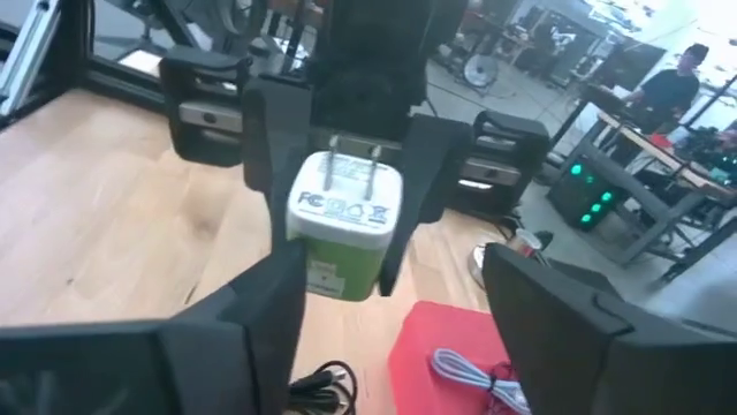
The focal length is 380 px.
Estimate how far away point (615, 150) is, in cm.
369.1
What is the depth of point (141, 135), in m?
0.47
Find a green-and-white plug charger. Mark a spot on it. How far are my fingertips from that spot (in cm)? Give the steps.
Where the fingertips would meet: at (407, 272), depth ~ 10.9 cm
Green-and-white plug charger: at (343, 202), depth ~ 11.3 cm
Ahead = object depth - fingertip depth = 11.3 - 10.9 = 0.4 cm
Right of the fingertips ~ -1.9 cm
Down from the fingertips ~ -2.0 cm
Total distance = sqrt(ahead**2 + right**2 + down**2) = sqrt(0.4**2 + (-1.9)**2 + (-2.0)**2) = 2.8 cm
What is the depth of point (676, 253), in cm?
332.1
